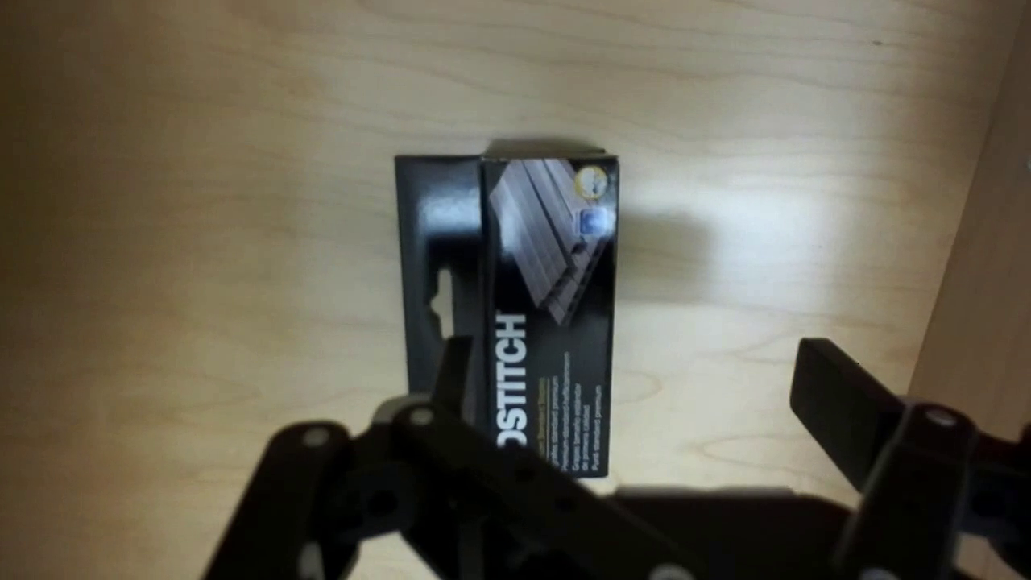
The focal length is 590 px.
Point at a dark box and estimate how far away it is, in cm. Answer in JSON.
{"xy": [527, 256], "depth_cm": 18.9}
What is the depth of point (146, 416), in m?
0.228
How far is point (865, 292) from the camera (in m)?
0.218
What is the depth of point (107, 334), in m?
0.219
